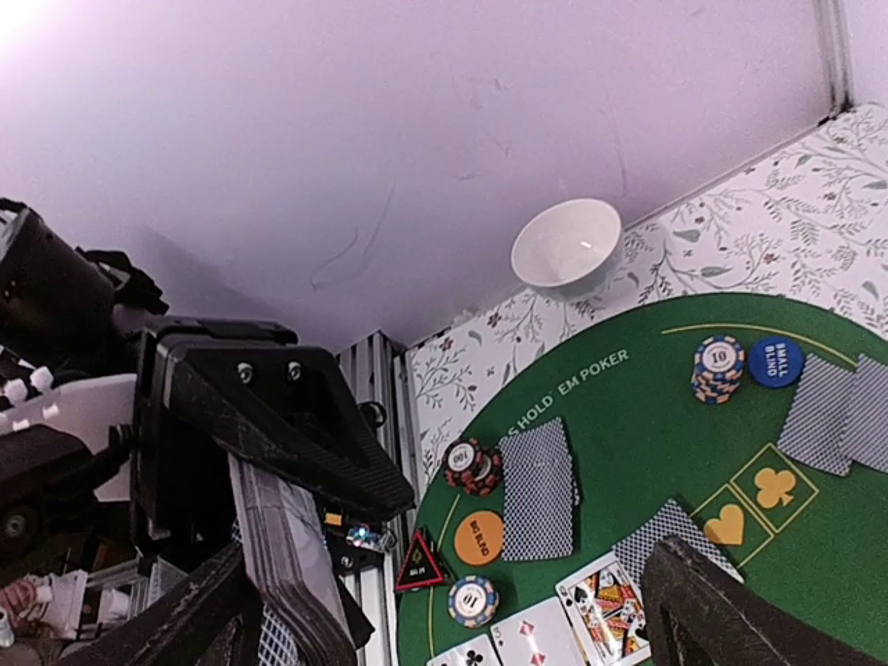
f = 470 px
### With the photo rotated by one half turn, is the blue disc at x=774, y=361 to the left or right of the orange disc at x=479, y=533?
left

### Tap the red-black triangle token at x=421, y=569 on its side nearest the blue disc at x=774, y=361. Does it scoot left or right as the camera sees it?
left

